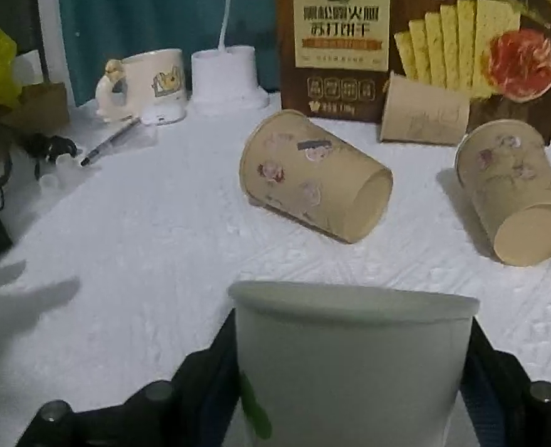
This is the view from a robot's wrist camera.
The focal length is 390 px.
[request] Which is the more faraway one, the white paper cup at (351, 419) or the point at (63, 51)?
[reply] The point at (63, 51), it's more distant.
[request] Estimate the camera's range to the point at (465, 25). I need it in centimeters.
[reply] Its depth is about 32.1 centimeters.
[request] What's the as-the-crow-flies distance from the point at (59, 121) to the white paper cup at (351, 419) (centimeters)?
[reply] ~59.4 centimeters
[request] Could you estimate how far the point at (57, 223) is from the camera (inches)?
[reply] It's roughly 12.1 inches from the lens.
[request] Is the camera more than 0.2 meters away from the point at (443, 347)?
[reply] nope
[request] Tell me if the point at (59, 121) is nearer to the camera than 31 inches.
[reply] yep
